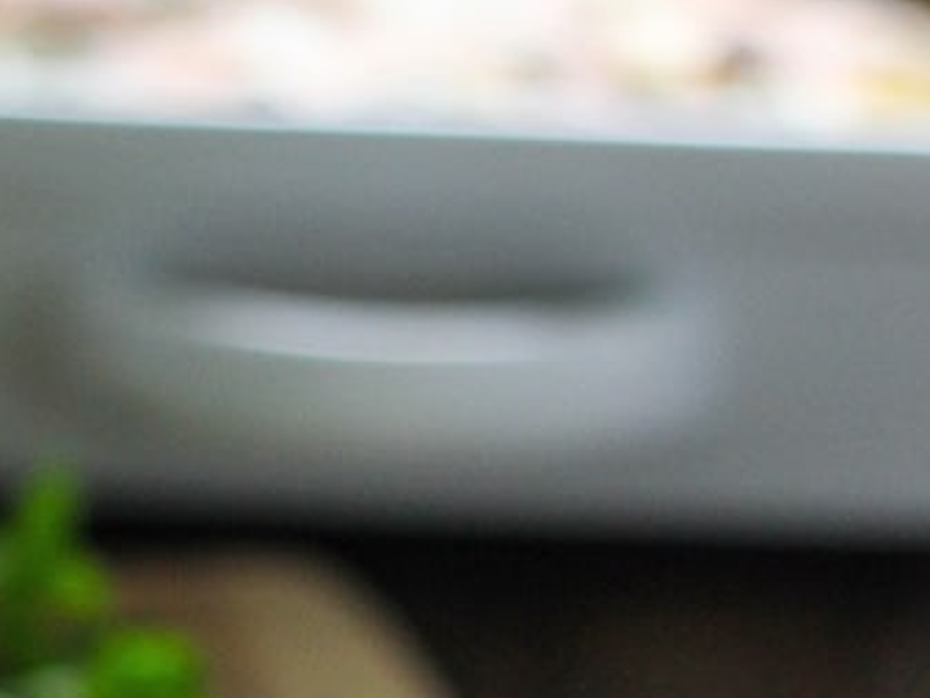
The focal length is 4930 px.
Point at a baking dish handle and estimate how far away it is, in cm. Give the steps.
Location: (404, 365)
Opposite edges: (75, 354), (716, 371)
Size in pixels = sqrt((716 - 75)^2 + (371 - 354)^2) = 641 px
Physical size: about 9.9 cm
Distance = focal length * physical size / size in pixels = 4930 * 9.9 / 641 = 76.1 cm
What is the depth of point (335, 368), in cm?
75.7
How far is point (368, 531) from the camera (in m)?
0.841
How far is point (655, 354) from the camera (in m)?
0.771
